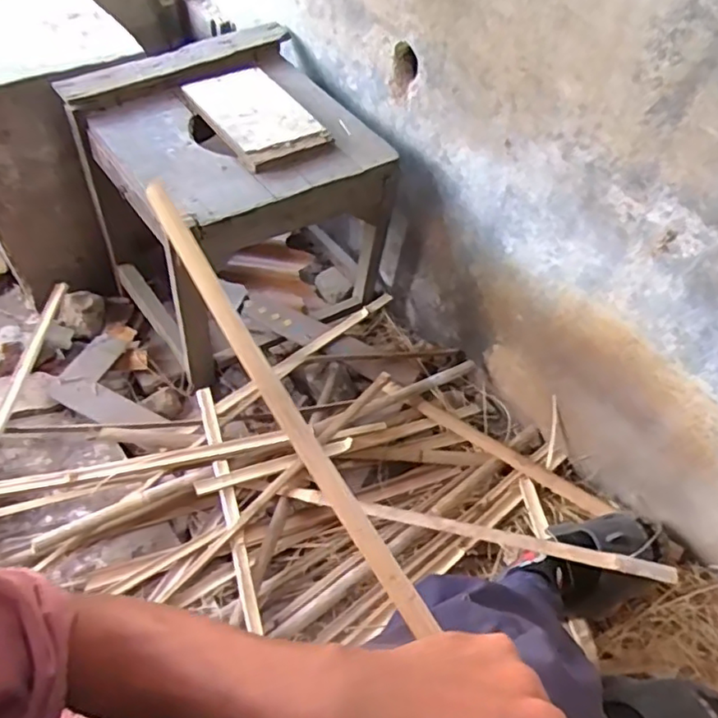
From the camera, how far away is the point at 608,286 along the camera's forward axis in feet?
2.903

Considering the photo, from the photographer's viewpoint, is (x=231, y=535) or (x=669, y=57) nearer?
(x=669, y=57)

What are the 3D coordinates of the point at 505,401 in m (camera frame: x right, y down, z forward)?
(0.291, 0.084, 1.212)

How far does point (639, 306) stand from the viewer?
2.836ft

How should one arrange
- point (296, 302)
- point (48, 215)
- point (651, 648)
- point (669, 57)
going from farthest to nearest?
point (296, 302) → point (48, 215) → point (651, 648) → point (669, 57)

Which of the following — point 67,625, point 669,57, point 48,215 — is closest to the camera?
point 67,625

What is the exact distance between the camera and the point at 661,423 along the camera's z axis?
934 mm

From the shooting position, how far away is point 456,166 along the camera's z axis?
1.014 meters

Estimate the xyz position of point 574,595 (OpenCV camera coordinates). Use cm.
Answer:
(33.8, 37.1, 95.8)

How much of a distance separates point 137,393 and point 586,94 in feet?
3.051

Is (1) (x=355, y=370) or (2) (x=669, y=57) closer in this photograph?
(2) (x=669, y=57)

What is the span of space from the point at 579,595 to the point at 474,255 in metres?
0.588

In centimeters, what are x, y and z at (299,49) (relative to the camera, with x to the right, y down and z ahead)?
(-12.0, -62.3, 122.9)

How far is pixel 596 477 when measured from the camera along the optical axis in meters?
1.097

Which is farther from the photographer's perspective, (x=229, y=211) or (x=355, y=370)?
(x=355, y=370)

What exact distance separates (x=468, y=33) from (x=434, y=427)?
0.660 metres

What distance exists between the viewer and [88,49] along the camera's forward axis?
1209 millimetres

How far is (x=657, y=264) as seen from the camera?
809 mm

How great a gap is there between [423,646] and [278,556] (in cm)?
73.6

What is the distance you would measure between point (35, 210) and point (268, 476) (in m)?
0.659

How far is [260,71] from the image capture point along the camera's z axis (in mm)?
1119

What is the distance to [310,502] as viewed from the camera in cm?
100.5

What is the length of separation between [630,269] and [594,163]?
0.504 ft
